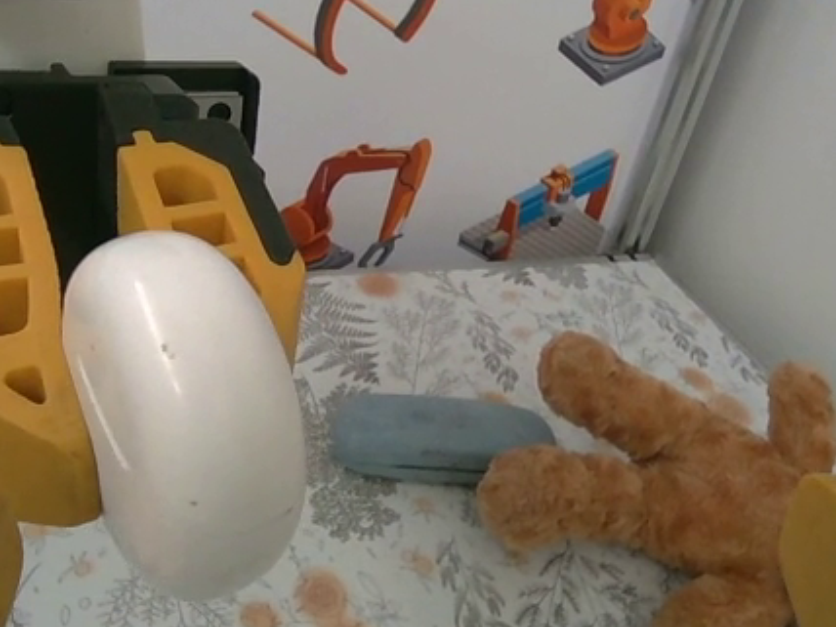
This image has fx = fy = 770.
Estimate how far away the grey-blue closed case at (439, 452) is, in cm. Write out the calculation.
True size ≈ 6.1 cm
Edges: (437, 483), (443, 397)
Size in pixels = sqrt((443 - 437)^2 + (483 - 397)^2) = 86 px
Distance = focal length * true size / size in pixels = 770 * 6.1 / 86 = 54.6 cm
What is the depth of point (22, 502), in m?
0.110
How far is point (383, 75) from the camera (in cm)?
73.7
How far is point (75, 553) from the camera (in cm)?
45.5
